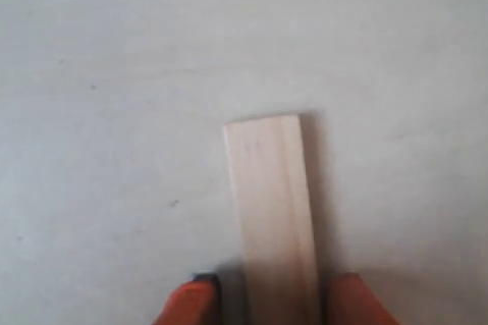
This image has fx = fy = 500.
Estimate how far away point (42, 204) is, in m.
0.116
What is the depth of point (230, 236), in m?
0.119
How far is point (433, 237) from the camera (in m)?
0.122
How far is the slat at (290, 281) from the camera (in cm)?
11.1
